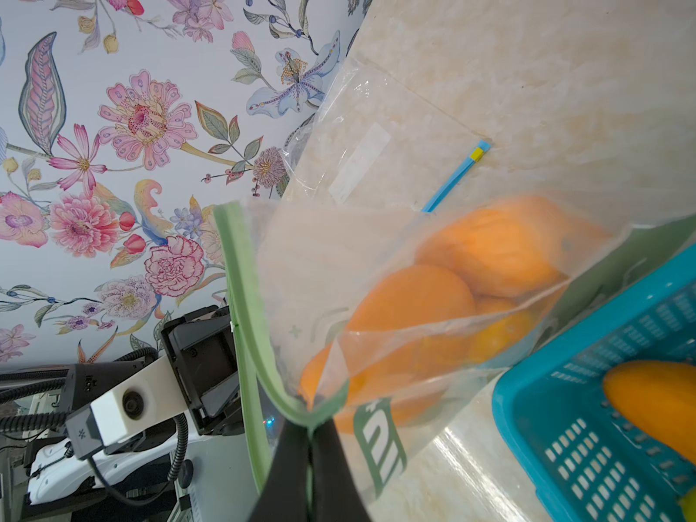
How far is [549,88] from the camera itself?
33.7 cm

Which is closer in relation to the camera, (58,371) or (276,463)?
(276,463)

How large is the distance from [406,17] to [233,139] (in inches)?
14.51

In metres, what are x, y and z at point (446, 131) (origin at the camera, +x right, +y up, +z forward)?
(0.129, 0.163, 0.406)

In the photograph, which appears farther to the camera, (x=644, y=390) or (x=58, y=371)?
(x=58, y=371)

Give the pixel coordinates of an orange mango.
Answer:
(490, 244)

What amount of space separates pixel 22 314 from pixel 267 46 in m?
0.679

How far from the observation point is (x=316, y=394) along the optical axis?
81 millimetres

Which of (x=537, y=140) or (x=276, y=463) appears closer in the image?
(x=276, y=463)

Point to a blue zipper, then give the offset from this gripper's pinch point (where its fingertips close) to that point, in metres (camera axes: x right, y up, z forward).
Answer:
(452, 183), offset (0.141, 0.141, 0.293)

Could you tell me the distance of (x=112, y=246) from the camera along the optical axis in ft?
1.767

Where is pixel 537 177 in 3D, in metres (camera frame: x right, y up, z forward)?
(0.199, 0.083, 0.334)

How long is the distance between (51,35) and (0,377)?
0.622m

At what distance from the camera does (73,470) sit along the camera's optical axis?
1.021 ft

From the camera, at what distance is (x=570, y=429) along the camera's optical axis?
26.0 centimetres

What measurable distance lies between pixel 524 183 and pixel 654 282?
0.566 feet

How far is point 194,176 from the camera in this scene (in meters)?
0.561

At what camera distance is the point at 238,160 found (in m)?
0.597

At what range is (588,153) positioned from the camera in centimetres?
31.0
